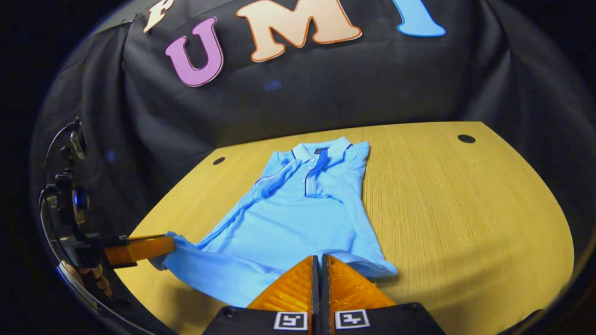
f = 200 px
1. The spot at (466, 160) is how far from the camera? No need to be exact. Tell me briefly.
Estimated at 32 centimetres.
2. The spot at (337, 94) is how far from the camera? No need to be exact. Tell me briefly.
Estimated at 56 centimetres.
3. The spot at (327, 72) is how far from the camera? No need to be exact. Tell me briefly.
Estimated at 51 centimetres.
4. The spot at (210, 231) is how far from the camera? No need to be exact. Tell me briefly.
Estimated at 37 centimetres.
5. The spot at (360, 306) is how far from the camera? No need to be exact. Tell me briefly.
Estimated at 7 centimetres.
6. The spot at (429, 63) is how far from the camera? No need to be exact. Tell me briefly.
Estimated at 41 centimetres.
